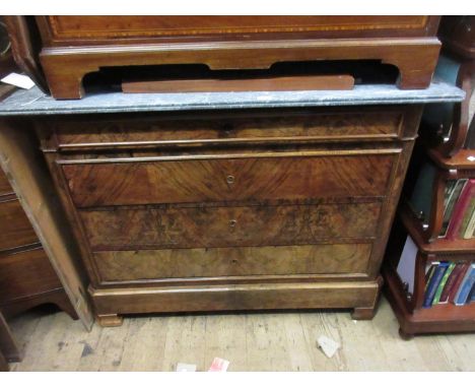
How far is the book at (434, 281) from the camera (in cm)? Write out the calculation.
Endpoints: (443, 261), (423, 306)
True span ≈ 16.6 cm
Span in the image = √((443 - 423)² + (306 - 261)²) = 49 px
Focal length ≈ 350 px
Distance from the camera = focal length · true span / span in the image = 350 · 16.6 / 49 = 118.6 cm
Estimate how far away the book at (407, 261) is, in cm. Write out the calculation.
Endpoints: (409, 235), (404, 285)
True span ≈ 17.6 cm
Span in the image = √((409 - 404)² + (285 - 235)²) = 50 px
Distance from the camera = focal length · true span / span in the image = 350 · 17.6 / 50 = 123.2 cm
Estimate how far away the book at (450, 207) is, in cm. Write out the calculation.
Endpoints: (460, 179), (439, 235)
True span ≈ 18.1 cm
Span in the image = √((460 - 439)² + (235 - 179)²) = 60 px
Distance from the camera = focal length · true span / span in the image = 350 · 18.1 / 60 = 105.6 cm
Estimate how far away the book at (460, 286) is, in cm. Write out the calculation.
Endpoints: (462, 264), (462, 305)
True span ≈ 14.1 cm
Span in the image = 305 - 264 = 41 px
Distance from the camera = focal length · true span / span in the image = 350 · 14.1 / 41 = 120.4 cm
